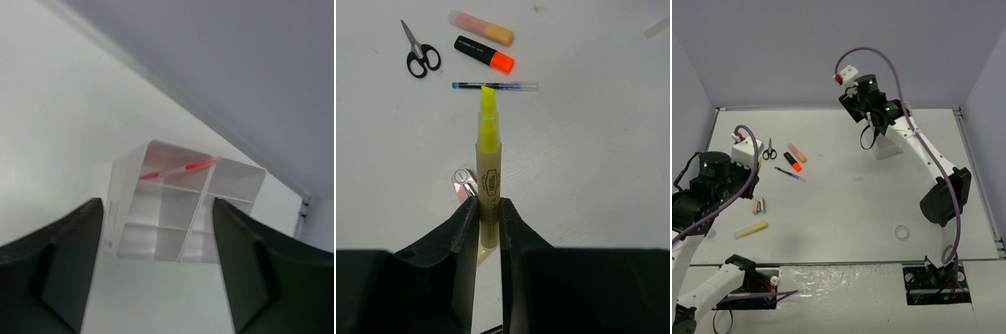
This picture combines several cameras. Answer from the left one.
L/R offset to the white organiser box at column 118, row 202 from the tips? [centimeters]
Looks like 5 cm to the left.
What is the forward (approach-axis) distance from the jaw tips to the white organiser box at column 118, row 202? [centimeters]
Approx. 12 cm.
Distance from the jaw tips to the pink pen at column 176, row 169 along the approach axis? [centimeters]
About 17 cm, forward only.
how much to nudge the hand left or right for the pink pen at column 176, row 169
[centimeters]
3 cm to the right to line up with the pink pen at column 176, row 169.
